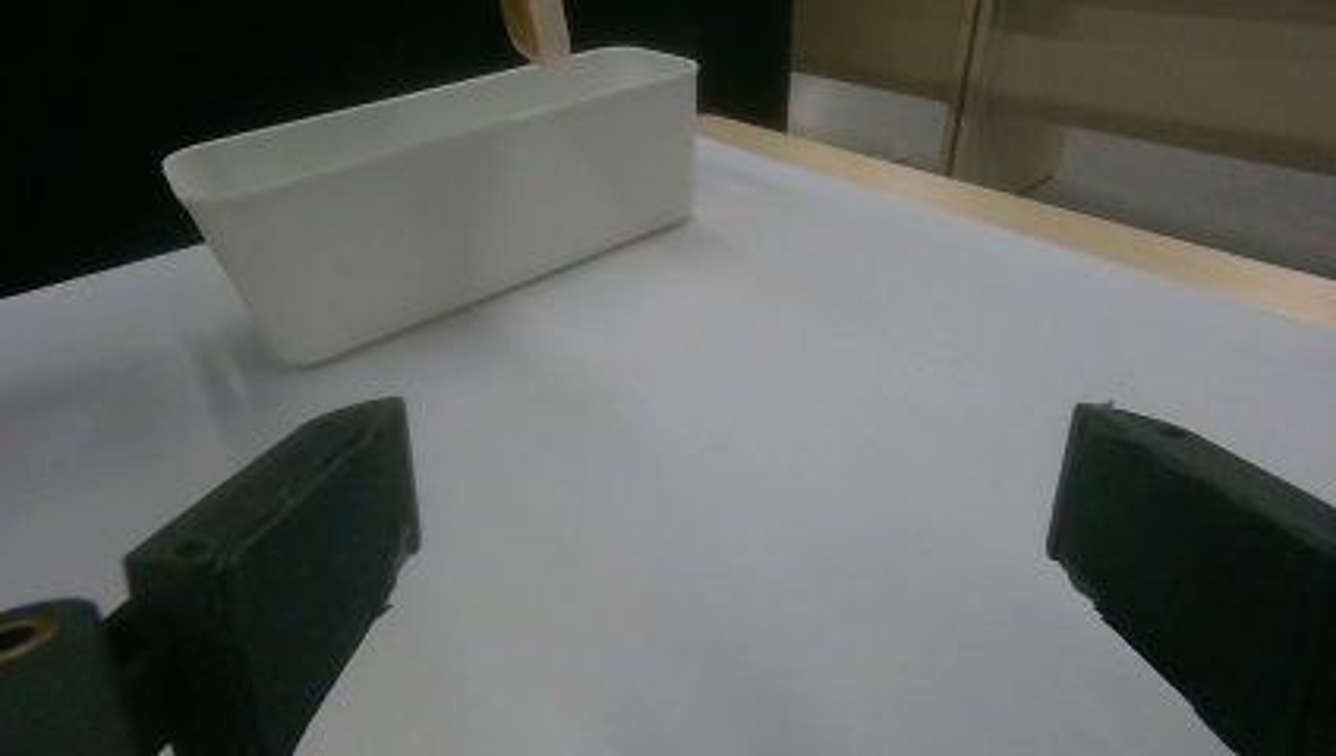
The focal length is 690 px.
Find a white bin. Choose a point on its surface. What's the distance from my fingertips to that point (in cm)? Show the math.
Where the fingertips would meet: pixel (721, 417), depth: about 11.2 cm
White bin: pixel (385, 209), depth: about 32.7 cm
Ahead = object depth - fingertip depth = 32.7 - 11.2 = 21.5 cm
Right of the fingertips: about -14.4 cm
Down from the fingertips: about -8.7 cm
Distance = sqrt(ahead^2 + right^2 + down^2) = sqrt(21.5^2 + (-14.4)^2 + (-8.7)^2) = 27.3 cm
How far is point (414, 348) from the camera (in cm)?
35.7
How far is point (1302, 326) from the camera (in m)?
0.315
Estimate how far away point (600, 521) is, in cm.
25.5
